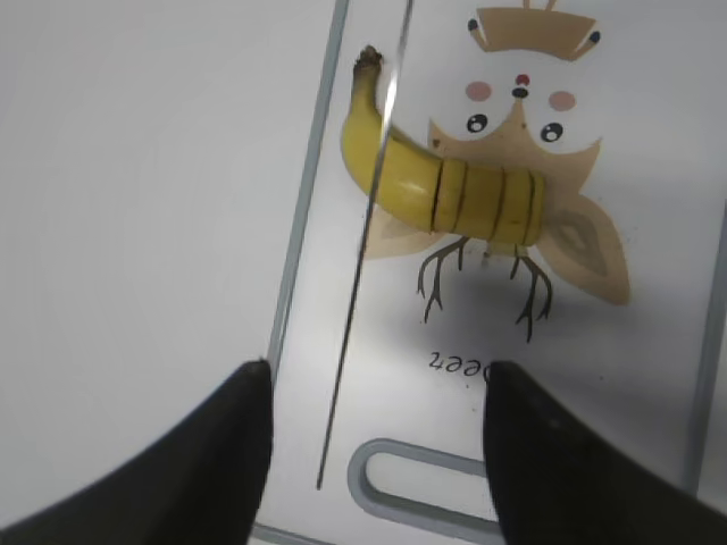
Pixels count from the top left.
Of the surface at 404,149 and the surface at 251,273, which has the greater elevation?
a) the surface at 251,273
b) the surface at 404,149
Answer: b
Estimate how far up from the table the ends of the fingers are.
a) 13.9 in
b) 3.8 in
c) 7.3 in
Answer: c
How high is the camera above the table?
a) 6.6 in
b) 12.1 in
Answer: b
